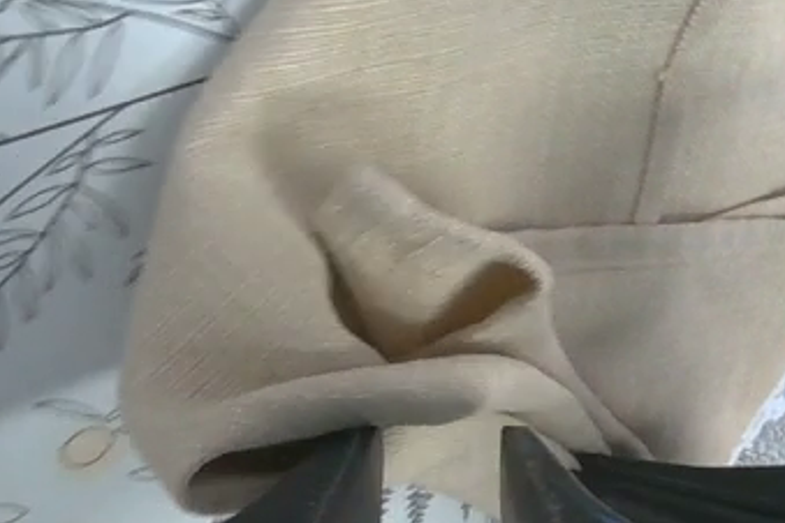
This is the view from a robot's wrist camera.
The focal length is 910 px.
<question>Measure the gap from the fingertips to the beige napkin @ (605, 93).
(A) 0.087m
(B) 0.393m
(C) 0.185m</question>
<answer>(A)</answer>
